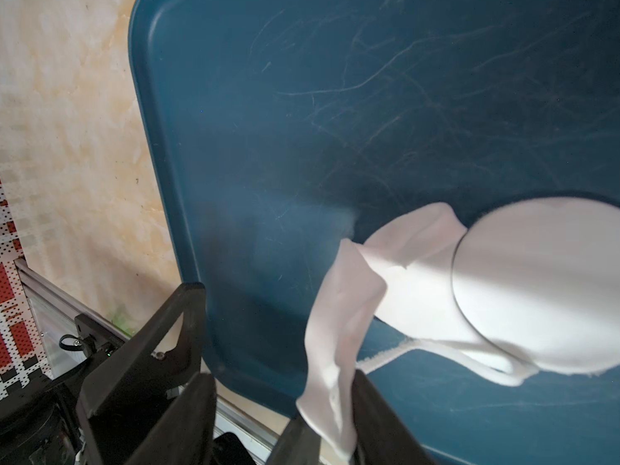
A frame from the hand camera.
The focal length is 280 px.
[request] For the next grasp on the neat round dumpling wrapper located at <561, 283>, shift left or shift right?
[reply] Looks like right.
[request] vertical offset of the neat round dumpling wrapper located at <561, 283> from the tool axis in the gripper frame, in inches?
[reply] The up/down offset of the neat round dumpling wrapper located at <561, 283> from the tool axis, in gripper coordinates, is 1.0 inches up.
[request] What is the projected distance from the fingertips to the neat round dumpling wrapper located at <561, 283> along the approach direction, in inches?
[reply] The neat round dumpling wrapper located at <561, 283> is 1.0 inches ahead.
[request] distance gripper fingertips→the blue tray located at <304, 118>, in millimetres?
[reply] Roughly 116 millimetres.
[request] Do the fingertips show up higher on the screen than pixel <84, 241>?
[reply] No.
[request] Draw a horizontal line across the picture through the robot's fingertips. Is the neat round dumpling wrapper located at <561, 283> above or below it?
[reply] The neat round dumpling wrapper located at <561, 283> appears above the robot's fingertips in the picture.
